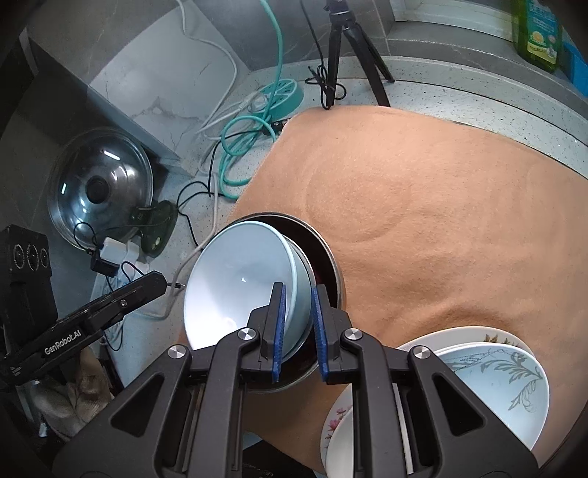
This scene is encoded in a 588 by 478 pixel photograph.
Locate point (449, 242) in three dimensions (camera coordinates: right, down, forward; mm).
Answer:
(139, 8, 170)

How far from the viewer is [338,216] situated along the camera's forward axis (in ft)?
0.759

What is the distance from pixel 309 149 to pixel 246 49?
14.47 inches

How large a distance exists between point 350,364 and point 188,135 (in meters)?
0.501

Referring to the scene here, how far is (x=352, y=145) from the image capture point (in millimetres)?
256

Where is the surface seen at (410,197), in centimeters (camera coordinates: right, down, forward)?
(11.5, -3.6, 20.3)

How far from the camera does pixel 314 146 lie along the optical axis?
0.281 metres

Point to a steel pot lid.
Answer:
[99, 184]

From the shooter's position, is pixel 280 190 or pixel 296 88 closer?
pixel 280 190

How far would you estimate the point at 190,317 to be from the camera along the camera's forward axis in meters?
0.153

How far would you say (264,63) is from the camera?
430 millimetres

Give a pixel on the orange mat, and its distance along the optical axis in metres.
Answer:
(440, 205), 0.185 metres

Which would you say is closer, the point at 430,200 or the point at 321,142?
the point at 430,200

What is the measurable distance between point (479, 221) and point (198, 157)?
504 millimetres

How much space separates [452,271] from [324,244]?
0.391 ft

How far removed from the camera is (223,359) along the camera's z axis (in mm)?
63

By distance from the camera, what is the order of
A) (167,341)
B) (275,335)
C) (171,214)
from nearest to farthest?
1. (275,335)
2. (167,341)
3. (171,214)

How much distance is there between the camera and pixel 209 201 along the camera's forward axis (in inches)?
15.44

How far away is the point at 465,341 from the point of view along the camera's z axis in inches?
4.58

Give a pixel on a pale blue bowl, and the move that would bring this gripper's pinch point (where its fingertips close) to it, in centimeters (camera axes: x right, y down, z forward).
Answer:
(241, 286), offset (-4.0, 0.2, 3.1)
